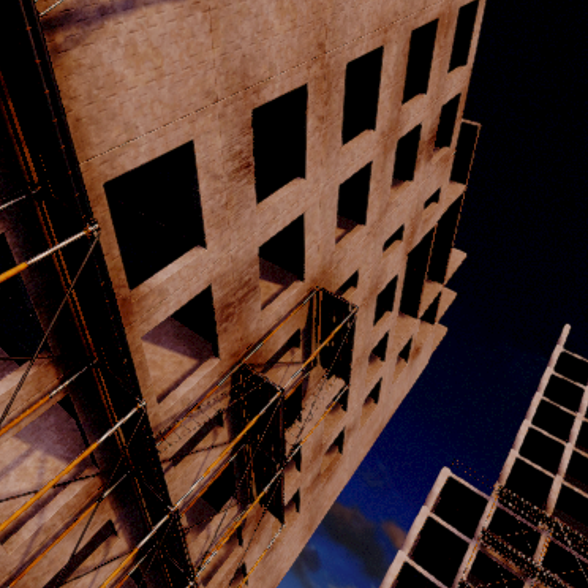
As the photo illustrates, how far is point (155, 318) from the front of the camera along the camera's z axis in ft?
38.0

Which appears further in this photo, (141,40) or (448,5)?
(448,5)

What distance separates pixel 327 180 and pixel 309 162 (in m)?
1.54

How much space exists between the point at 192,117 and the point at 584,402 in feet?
189

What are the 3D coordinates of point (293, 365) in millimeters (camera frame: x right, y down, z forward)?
(-54, 2474, 19252)

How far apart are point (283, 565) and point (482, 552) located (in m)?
19.7

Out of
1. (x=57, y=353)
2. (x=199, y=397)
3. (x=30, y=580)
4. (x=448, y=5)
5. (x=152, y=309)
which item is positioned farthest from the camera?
(x=448, y=5)

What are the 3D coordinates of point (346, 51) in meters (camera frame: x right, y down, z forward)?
(1.46, -6.68, 13.02)

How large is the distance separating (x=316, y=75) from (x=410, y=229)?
505 inches

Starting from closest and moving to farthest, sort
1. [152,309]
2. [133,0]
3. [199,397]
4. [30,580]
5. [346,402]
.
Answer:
1. [133,0]
2. [152,309]
3. [30,580]
4. [199,397]
5. [346,402]

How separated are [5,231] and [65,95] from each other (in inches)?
90.5

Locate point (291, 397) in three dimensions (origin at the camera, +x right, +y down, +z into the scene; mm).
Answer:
(-135, 4275, 22986)

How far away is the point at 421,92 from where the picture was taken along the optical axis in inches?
744

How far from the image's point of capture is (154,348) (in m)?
15.6

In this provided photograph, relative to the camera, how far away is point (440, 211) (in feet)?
88.0

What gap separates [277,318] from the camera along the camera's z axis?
54.3ft

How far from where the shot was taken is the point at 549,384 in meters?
59.7

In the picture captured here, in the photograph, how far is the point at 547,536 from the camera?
42253 mm

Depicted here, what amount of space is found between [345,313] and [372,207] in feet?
14.3

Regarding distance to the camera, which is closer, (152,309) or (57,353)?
(57,353)

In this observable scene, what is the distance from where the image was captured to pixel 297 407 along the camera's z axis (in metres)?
22.1

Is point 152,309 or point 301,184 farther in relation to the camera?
point 301,184

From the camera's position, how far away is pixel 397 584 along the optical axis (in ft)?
146
